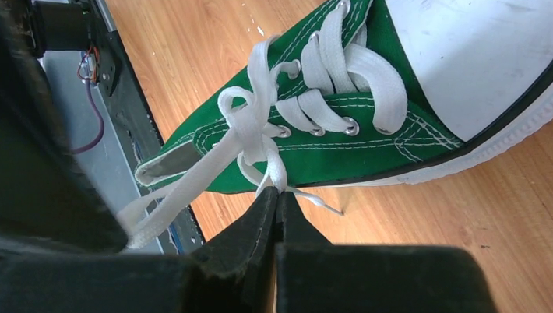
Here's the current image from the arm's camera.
Prompt: Give the depth of the surface at [291, 222] relative to the camera.
Response: 4.0 inches

Prompt: Which is more close to camera, the surface at [96, 245] or the surface at [346, 32]?
Response: the surface at [96, 245]

Prompt: From the surface at [495, 121], how far is the surface at [496, 263]?
Response: 3.0 inches

Prompt: Please tell me the depth of the surface at [136, 79] as seen from the camera.
Response: 16.8 inches

Prompt: What distance separates the surface at [496, 263] from the camera?
Response: 5.7 inches

Prompt: Depth estimate for the surface at [495, 121], please.
Response: 4.1 inches

Prompt: At what distance from the camera does the surface at [477, 258] appear?
Response: 5.9 inches

